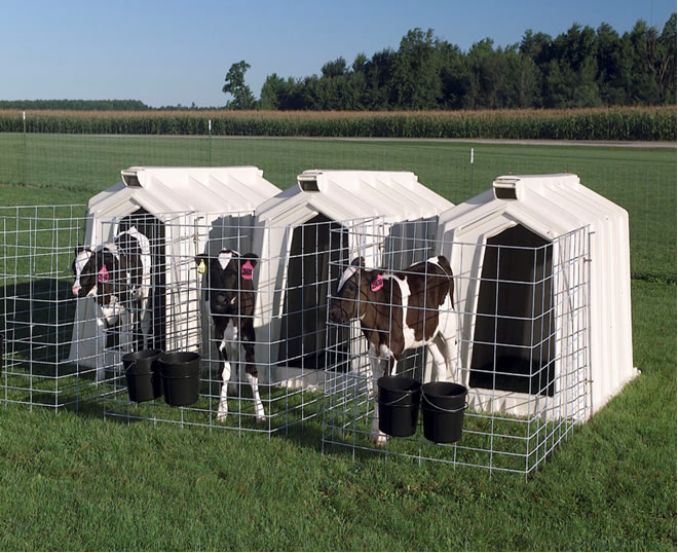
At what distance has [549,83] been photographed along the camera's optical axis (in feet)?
133

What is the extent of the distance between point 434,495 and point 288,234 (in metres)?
3.83

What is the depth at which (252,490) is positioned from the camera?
6434mm

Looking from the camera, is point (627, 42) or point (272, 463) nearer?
point (272, 463)

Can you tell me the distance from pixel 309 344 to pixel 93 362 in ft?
9.04

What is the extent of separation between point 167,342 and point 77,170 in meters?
25.0

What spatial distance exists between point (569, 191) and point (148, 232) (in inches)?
217

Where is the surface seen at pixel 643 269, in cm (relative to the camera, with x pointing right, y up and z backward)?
(685, 15, -1830)

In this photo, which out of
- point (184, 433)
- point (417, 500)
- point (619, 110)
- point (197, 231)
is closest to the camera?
point (417, 500)

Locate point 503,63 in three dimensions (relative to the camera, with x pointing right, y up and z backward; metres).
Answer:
(8.65, 11.18, -42.66)

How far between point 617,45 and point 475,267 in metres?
37.0

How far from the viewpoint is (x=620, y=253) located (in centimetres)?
994

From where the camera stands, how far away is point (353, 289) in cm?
718

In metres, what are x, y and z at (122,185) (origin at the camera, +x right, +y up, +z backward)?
(-2.90, 1.22, -10.91)

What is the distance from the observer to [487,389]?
8977 millimetres

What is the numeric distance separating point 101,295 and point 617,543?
5603 millimetres

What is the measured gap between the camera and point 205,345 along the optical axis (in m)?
9.81

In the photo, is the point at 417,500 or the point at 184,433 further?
the point at 184,433

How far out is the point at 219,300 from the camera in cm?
799

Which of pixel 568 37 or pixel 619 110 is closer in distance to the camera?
pixel 619 110

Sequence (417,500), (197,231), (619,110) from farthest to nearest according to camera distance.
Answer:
(619,110)
(197,231)
(417,500)

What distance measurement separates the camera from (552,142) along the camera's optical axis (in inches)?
1129

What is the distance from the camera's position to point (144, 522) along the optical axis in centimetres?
585
